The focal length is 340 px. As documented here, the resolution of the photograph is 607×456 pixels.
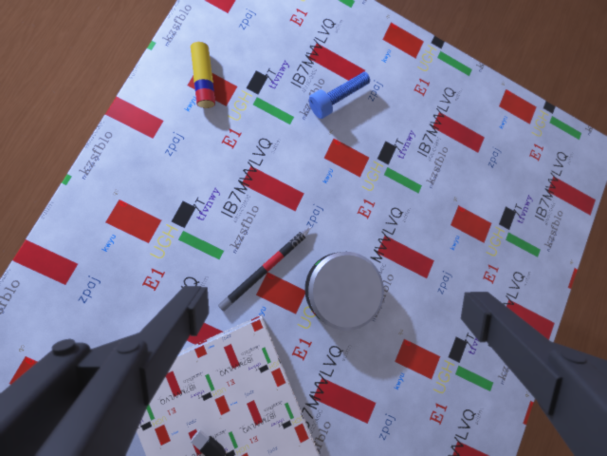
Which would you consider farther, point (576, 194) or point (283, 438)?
point (576, 194)

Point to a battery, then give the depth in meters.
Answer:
(202,75), 0.384 meters

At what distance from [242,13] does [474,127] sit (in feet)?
1.09

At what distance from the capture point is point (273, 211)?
40.0 centimetres

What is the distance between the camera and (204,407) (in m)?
0.34

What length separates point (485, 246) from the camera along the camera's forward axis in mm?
437

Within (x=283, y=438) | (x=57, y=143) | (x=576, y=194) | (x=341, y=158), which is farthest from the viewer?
(x=57, y=143)

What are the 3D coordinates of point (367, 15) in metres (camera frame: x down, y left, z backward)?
(-0.279, -0.084, -0.448)

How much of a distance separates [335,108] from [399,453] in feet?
1.36

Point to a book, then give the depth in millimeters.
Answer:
(228, 400), 346 millimeters

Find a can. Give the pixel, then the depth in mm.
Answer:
[344,290], 368 mm

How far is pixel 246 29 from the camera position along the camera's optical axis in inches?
16.53

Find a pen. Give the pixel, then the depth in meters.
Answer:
(263, 270), 0.381 meters

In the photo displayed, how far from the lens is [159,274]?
37.4 cm

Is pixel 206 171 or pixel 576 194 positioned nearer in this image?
pixel 206 171

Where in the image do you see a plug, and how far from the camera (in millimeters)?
[208, 445], 329 millimeters

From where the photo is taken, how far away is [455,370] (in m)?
0.41

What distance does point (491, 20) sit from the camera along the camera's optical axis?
1389 millimetres

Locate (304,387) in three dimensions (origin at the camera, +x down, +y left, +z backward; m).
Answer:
(0.179, -0.002, -0.384)

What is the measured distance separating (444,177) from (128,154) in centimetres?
38.3

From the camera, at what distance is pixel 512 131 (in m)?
0.46

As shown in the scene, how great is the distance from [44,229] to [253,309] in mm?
238

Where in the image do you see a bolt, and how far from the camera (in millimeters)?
(325, 101), 394 millimeters
